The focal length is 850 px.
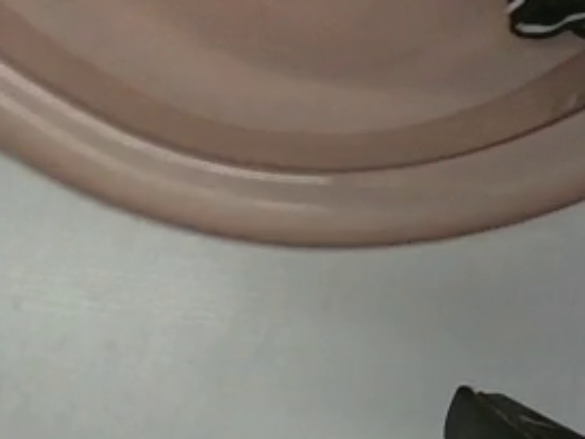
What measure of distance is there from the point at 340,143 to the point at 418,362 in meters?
0.097

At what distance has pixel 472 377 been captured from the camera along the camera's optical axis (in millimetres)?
355

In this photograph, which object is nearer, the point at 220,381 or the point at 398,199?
the point at 398,199

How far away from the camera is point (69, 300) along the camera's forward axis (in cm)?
35.9

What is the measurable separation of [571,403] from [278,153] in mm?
158

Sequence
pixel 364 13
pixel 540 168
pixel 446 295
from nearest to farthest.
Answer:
pixel 540 168 < pixel 364 13 < pixel 446 295

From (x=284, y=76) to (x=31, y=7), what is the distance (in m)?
0.105

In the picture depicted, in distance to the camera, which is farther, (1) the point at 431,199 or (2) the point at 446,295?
(2) the point at 446,295

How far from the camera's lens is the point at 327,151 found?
337mm

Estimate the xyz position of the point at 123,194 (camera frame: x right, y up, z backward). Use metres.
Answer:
(-0.048, 0.007, -0.239)

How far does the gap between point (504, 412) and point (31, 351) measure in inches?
11.00

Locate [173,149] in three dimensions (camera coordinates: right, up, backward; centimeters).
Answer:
(-3.5, 2.0, -24.4)

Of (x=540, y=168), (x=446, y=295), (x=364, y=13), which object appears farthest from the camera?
(x=446, y=295)

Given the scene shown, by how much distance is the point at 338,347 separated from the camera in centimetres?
35.6

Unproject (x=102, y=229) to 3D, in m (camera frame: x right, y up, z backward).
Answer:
(-0.080, -0.004, -0.352)

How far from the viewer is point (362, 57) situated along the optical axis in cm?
33.1

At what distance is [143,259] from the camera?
13.91 inches

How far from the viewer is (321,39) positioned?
13.04 inches

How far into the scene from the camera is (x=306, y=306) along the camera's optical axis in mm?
353

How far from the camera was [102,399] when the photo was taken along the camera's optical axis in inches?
14.45

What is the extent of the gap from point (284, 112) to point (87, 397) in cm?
15.2

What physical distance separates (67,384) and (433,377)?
0.522 ft
